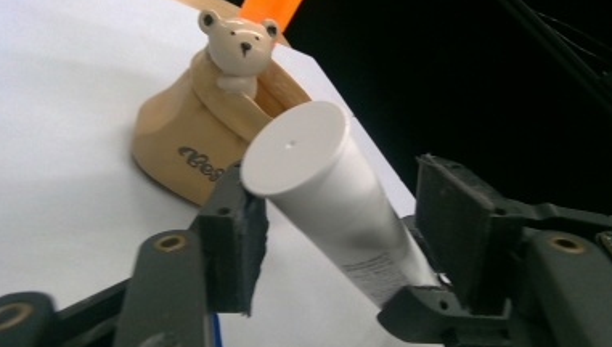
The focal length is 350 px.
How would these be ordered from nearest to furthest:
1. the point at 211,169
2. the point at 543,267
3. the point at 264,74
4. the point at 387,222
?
the point at 543,267 → the point at 387,222 → the point at 211,169 → the point at 264,74

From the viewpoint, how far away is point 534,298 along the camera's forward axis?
2.62 inches

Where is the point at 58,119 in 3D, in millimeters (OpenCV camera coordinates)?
(-128, -28, 179)

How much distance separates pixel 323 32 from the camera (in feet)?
4.046

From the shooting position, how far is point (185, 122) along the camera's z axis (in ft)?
0.567

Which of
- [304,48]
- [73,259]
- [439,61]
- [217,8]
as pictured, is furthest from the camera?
[304,48]

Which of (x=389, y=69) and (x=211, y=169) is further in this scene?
(x=389, y=69)

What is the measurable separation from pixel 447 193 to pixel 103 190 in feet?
0.524

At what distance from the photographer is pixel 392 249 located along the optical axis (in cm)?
9.5

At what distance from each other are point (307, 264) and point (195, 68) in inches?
5.85

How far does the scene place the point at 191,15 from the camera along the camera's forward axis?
14.34 inches

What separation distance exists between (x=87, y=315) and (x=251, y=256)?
1.34 inches

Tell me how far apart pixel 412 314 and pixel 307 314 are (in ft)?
0.404

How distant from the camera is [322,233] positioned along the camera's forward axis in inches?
3.27

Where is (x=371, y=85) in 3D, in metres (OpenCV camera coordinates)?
(0.218, -0.289, 1.156)

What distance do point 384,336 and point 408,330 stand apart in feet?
0.535

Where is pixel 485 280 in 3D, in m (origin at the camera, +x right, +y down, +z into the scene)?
(0.040, 0.024, 0.077)

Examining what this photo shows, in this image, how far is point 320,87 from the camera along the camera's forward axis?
514 mm

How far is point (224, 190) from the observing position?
85 mm

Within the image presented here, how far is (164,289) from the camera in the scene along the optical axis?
0.058 m

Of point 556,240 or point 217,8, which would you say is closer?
point 556,240

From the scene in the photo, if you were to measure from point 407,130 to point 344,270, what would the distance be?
1073 millimetres

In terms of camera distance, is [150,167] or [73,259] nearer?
[73,259]
